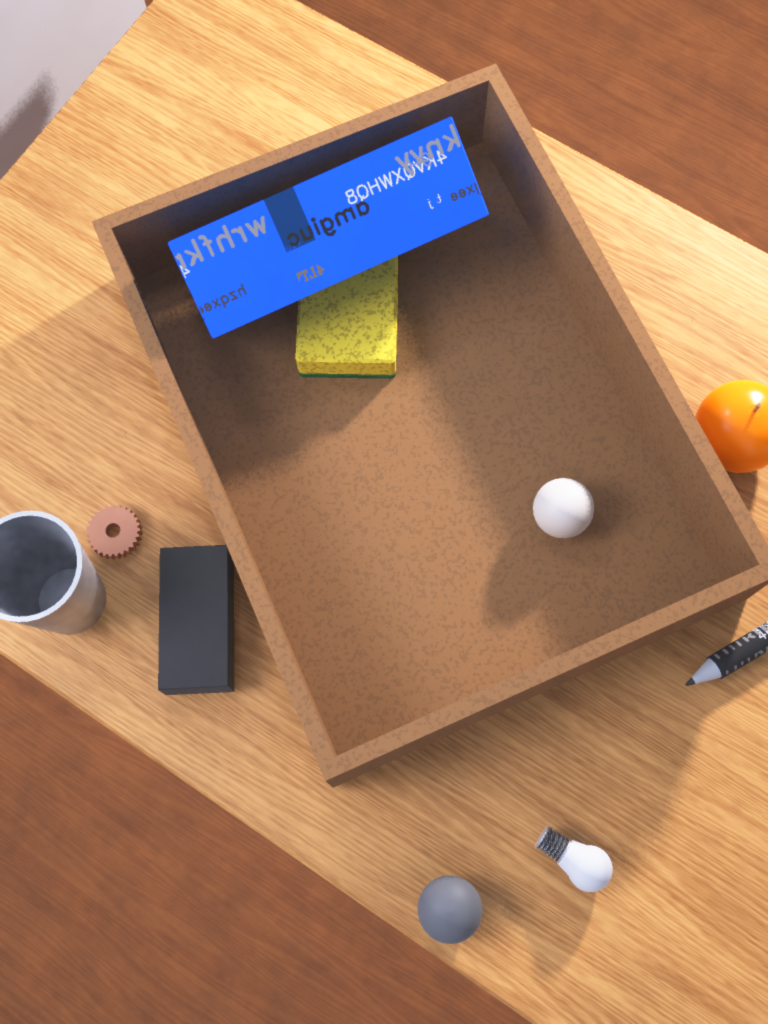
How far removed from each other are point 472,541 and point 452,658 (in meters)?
0.08

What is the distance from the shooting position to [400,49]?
185.6 centimetres

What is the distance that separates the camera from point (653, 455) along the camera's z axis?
776 mm

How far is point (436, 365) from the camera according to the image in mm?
799

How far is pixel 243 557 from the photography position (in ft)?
2.25

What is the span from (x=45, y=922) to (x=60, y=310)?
0.97m

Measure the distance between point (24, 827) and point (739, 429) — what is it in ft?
3.81

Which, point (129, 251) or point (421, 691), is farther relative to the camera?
point (129, 251)

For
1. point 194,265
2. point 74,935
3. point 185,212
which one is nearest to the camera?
point 194,265

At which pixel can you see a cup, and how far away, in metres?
[47,575], 0.754 metres

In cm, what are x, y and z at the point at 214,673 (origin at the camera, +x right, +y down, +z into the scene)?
(-10.8, 10.3, 71.6)

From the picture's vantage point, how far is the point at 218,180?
2.502 ft

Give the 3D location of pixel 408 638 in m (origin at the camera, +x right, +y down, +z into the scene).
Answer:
(0.016, 0.083, 0.743)

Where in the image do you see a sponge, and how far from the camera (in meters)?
(351,326), 0.777 meters

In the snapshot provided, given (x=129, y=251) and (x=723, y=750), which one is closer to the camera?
(x=723, y=750)

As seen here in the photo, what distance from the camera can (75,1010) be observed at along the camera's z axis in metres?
1.44

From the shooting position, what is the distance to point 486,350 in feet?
2.63

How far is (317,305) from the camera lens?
0.78 metres

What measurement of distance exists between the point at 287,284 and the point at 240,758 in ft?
1.00
